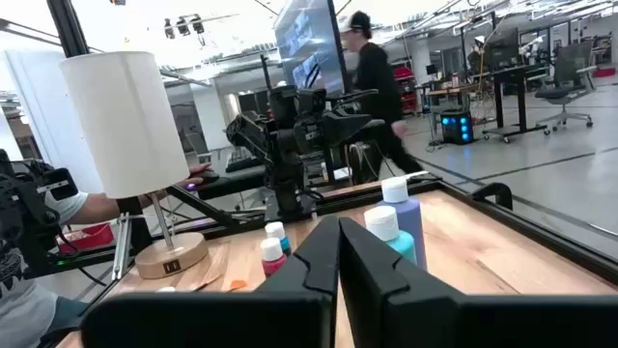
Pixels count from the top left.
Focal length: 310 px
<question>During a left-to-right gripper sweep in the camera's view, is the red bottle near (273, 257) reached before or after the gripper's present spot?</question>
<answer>before</answer>
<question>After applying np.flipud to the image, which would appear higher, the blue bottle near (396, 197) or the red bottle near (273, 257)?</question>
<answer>the red bottle</answer>
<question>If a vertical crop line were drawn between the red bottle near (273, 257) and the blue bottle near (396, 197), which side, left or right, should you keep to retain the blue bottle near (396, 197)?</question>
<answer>right</answer>
